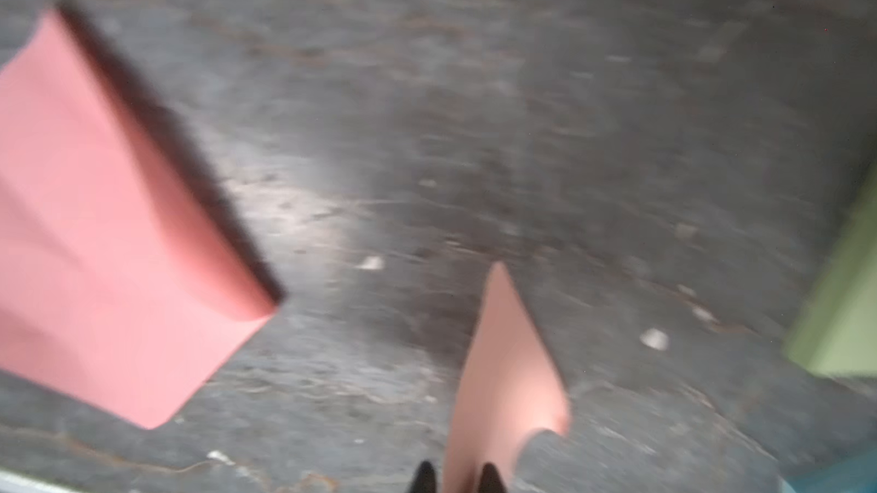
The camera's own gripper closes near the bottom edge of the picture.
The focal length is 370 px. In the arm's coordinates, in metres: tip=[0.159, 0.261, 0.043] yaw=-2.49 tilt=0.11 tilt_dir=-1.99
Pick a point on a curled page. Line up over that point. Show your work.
Curled page: pixel (110, 298)
Spot straight below the gripper: (464, 479)
Offset right in the image ≈ -0.091 m
Offset up in the image ≈ 0.039 m
Image right, in the arm's axes = (cos(yaw), sin(yaw)) = (cos(-2.49), sin(-2.49)) = (-0.795, -0.606)
Image up, in the arm's axes = (-sin(yaw), cos(yaw)) = (0.606, -0.795)
Move = offset right × image right + offset up × image up = -0.091 × (-0.795, -0.606) + 0.039 × (0.606, -0.795) = (0.096, 0.024) m
Target = tip + move = (0.159, 0.261) + (0.096, 0.024) = (0.255, 0.285) m
Distance to move = √(0.096² + 0.024²) = 0.099 m
Lined up already (within 0.02 m)? 0.099 ≥ 0.02, so no
